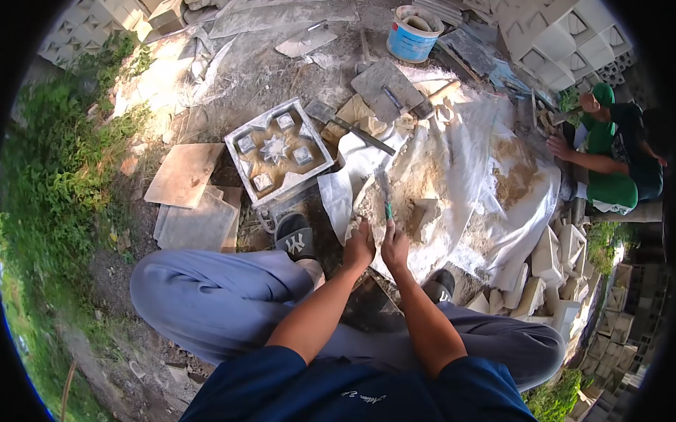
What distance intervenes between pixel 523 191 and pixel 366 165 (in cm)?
68.2

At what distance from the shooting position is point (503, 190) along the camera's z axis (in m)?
0.685

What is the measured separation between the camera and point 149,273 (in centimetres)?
23.8

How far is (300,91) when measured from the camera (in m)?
0.703

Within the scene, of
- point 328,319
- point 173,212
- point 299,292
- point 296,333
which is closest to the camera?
point 296,333

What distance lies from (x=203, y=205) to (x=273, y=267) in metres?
0.329

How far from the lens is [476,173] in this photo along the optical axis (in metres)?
0.659

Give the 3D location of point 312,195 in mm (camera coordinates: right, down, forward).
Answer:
(-76, -47, 674)

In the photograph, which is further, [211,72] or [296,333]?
[211,72]

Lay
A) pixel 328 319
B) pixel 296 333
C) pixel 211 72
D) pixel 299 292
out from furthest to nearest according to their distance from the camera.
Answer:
pixel 211 72
pixel 299 292
pixel 328 319
pixel 296 333

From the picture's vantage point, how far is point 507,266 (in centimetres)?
67.5

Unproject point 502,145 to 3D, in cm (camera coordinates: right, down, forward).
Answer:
(66.1, -27.4, 70.2)

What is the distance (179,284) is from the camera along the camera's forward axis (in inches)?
10.15

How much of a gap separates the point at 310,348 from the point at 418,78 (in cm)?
84.1

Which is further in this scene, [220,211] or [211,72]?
[211,72]

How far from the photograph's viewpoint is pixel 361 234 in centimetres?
58.8

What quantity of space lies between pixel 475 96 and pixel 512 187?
1.303 ft

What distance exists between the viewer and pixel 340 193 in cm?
59.2

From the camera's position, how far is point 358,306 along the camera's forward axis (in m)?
0.532

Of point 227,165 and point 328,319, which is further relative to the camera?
point 227,165

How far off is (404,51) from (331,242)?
75.4 cm

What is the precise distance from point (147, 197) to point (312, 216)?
22.34 inches

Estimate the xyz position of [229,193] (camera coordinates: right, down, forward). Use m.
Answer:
(-0.339, -0.059, 0.649)
